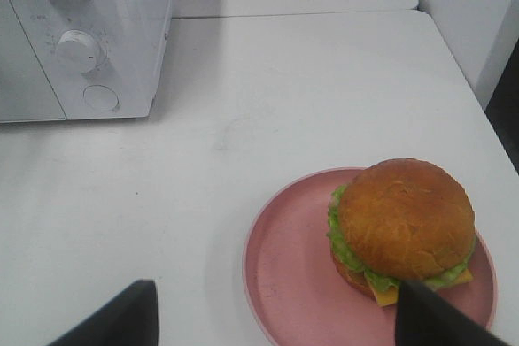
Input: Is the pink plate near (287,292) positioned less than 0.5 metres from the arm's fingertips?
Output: yes
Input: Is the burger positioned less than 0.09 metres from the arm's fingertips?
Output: no
